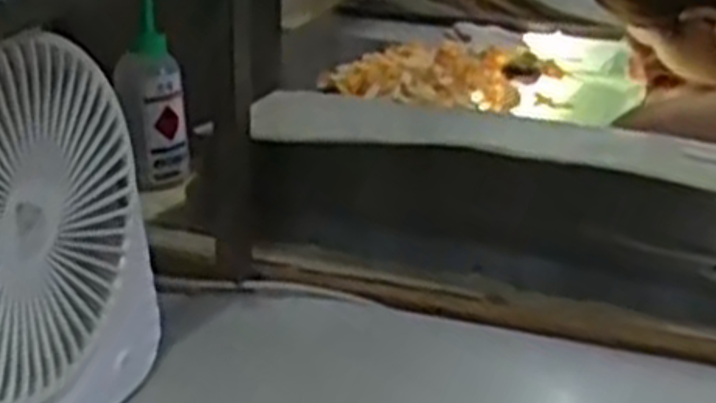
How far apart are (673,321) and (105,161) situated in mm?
361

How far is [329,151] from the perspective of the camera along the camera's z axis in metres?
0.806

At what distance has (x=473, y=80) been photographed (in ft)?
4.218

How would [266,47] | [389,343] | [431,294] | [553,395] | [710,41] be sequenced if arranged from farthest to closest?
1. [266,47]
2. [710,41]
3. [431,294]
4. [389,343]
5. [553,395]

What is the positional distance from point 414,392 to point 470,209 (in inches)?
7.94

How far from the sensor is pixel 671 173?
76.1 centimetres

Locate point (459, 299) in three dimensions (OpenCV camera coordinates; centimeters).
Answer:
(6.4, 6.2, 74.9)

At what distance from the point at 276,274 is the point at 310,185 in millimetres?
85

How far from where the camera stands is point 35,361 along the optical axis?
20.67 inches

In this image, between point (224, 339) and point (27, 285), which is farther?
point (224, 339)

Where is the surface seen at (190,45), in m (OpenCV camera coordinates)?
(-0.122, -0.114, 0.856)

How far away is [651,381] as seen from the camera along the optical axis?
0.643 metres

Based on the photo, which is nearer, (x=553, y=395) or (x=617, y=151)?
(x=553, y=395)

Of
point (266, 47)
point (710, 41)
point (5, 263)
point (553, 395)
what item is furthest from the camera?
point (266, 47)

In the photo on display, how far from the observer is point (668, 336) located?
719 mm

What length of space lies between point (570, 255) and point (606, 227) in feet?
0.108

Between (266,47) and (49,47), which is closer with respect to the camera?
(49,47)

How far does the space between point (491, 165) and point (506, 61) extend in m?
0.563

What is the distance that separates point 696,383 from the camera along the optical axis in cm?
65.1

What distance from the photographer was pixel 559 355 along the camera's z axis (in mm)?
662

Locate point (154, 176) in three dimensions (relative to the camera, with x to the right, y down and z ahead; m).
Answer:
(-0.162, -0.020, 0.932)

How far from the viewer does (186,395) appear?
60.3 cm

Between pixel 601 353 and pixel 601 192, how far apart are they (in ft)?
0.359
